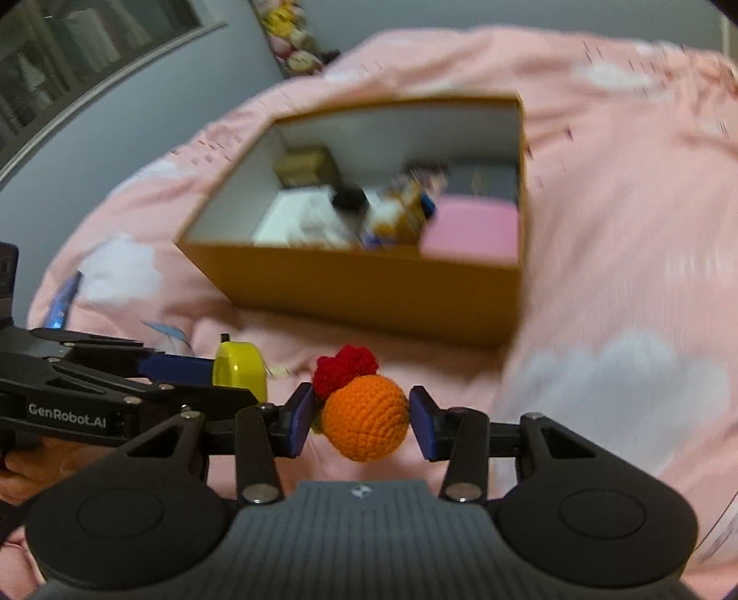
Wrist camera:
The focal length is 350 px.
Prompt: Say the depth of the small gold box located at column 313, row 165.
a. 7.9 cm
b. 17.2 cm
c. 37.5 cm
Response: c.

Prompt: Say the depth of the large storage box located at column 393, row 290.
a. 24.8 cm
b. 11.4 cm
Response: a.

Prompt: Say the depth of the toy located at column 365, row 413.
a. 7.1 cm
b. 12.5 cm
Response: b.

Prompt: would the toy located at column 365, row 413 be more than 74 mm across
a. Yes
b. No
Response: b.

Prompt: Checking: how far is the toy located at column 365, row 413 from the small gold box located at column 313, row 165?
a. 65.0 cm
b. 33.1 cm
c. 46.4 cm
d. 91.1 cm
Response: b.

